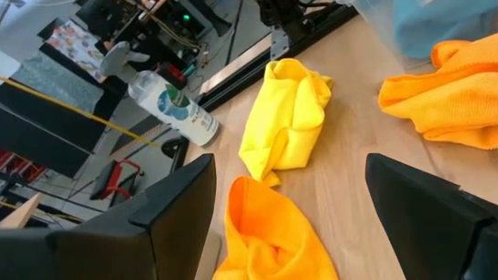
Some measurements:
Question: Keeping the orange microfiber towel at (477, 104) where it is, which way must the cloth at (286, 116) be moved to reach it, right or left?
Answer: right

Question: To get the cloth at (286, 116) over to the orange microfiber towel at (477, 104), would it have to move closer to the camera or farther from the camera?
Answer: closer

